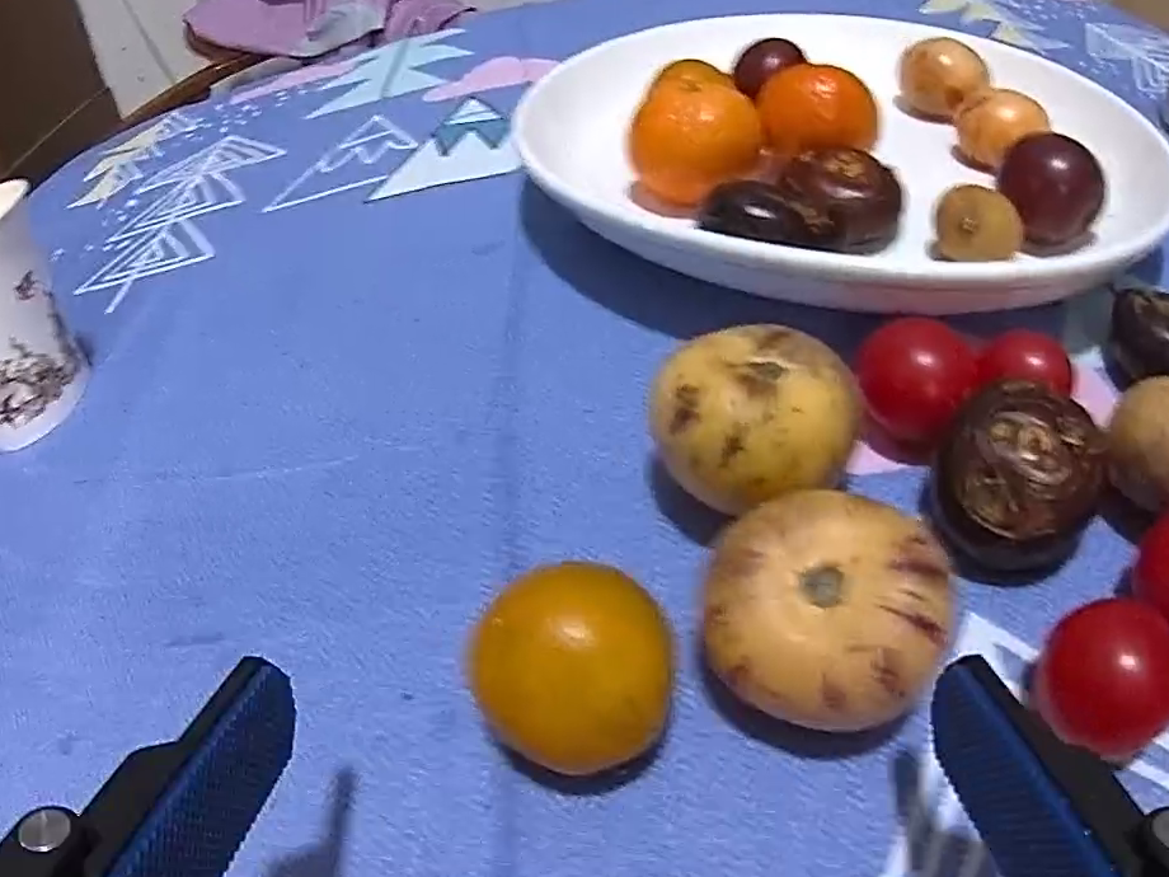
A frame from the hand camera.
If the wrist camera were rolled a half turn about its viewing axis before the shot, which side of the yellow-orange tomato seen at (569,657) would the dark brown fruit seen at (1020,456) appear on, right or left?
Left.
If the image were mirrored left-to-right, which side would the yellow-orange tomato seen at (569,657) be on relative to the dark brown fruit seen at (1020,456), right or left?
Right.
